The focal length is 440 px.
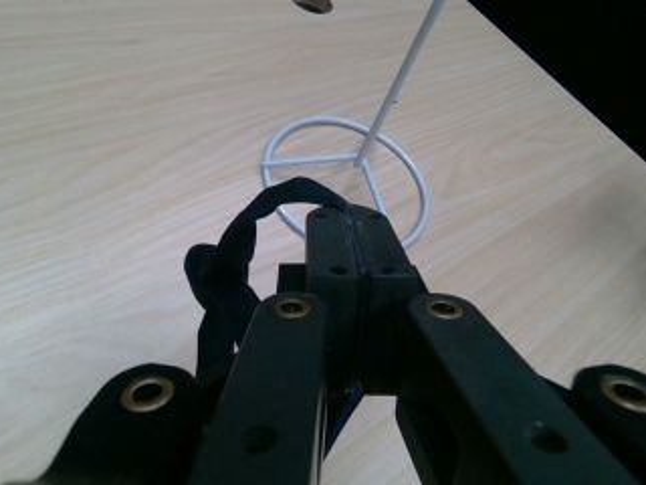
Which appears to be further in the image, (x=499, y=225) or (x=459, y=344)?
(x=499, y=225)

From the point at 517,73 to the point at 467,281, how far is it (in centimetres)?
33.5

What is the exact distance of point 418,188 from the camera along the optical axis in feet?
1.21

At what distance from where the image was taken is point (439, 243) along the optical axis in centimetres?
34.4

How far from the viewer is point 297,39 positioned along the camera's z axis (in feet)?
1.43

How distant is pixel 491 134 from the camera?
0.45 m

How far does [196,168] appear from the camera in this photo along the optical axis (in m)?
0.31

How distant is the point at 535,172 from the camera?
43.5cm

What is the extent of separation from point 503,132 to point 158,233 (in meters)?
0.36

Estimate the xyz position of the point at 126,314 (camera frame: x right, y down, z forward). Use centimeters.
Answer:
(-11.1, 4.0, 24.3)

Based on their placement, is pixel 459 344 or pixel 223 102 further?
pixel 223 102

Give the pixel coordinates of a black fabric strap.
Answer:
(233, 251)

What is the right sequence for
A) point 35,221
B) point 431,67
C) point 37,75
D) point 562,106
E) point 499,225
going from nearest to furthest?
point 35,221 → point 37,75 → point 499,225 → point 431,67 → point 562,106

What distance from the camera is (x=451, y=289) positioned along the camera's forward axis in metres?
0.32

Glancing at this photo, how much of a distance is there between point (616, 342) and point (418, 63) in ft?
1.08

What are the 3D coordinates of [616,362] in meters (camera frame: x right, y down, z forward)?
(0.231, 0.095, 0.348)

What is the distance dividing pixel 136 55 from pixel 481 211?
0.32m

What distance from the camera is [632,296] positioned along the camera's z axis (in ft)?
1.26
